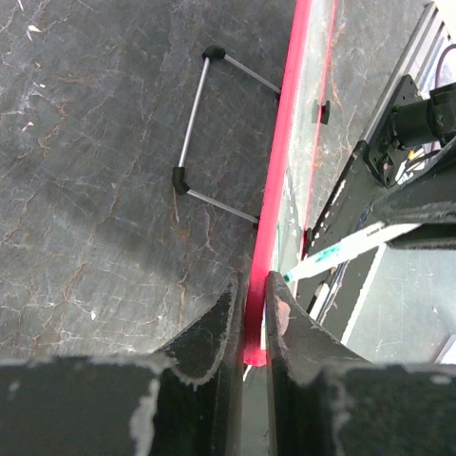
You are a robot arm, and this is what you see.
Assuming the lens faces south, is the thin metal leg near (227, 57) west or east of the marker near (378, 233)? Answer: East.
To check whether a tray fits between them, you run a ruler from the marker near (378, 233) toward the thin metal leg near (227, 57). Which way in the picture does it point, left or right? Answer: Left.
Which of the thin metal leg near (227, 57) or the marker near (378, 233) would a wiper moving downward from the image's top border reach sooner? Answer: The thin metal leg.
